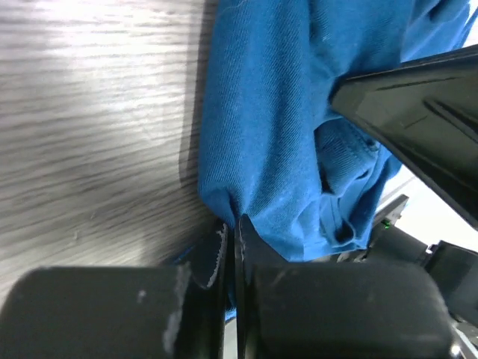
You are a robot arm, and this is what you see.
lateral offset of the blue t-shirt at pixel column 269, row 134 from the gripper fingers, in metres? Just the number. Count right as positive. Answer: 0.016
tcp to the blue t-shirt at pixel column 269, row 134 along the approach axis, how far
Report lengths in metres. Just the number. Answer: 0.013
